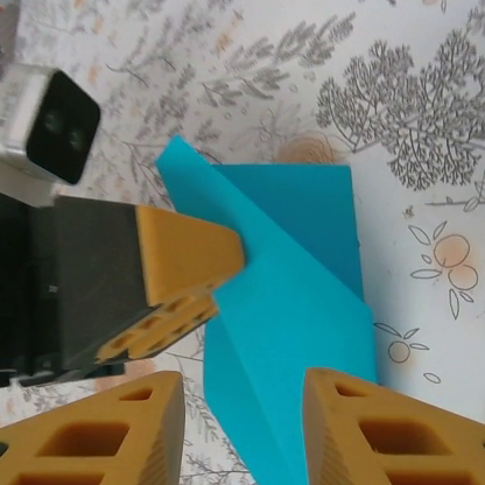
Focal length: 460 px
fingertip-to-paper plane @ x=299, y=286 distance (cm): 8.1
